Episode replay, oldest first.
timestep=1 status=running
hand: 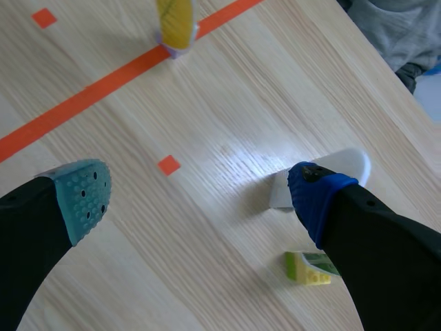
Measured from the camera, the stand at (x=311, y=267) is 298 millimeters away.
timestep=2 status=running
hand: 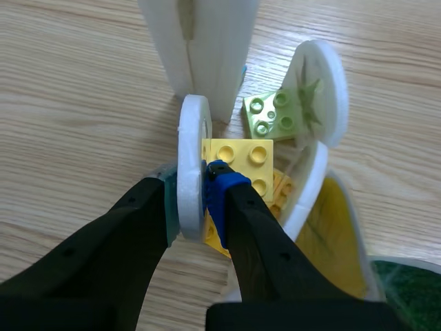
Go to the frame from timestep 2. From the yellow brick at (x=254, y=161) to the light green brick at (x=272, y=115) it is 49 millimeters.
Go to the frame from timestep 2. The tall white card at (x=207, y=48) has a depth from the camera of 118 millimeters.
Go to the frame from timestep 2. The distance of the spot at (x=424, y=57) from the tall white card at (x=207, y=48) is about 198 millimeters.
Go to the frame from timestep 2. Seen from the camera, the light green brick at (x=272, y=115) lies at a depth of 185 millimeters.
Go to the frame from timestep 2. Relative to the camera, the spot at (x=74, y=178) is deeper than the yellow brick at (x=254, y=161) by 46 millimeters.
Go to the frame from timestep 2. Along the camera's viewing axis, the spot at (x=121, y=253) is 75 millimeters out.
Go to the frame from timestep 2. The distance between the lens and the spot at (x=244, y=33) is 107 millimeters.
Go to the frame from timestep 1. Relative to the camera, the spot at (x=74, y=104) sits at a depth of 296 millimeters.
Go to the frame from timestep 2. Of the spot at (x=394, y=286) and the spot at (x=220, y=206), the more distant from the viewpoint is the spot at (x=394, y=286).
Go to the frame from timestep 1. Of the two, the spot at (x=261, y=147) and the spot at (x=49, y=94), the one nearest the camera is the spot at (x=49, y=94).
